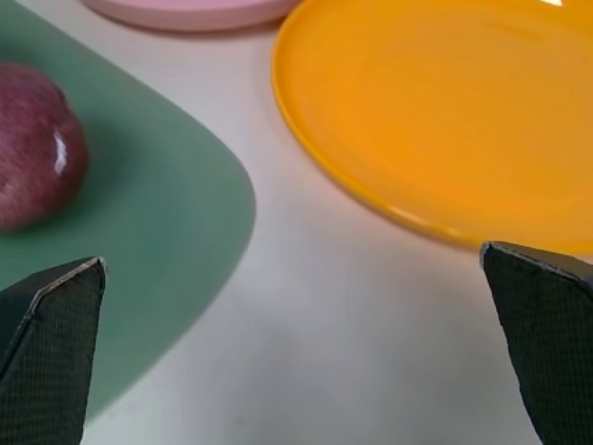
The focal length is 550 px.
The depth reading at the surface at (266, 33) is 12.1 inches.
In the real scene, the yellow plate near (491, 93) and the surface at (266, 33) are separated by 4.8 inches, point to point.
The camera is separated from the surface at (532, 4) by 12.8 inches.
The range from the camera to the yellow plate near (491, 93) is 11.1 inches.
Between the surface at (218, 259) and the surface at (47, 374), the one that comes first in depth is the surface at (47, 374).
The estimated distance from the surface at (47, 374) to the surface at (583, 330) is 2.8 inches.
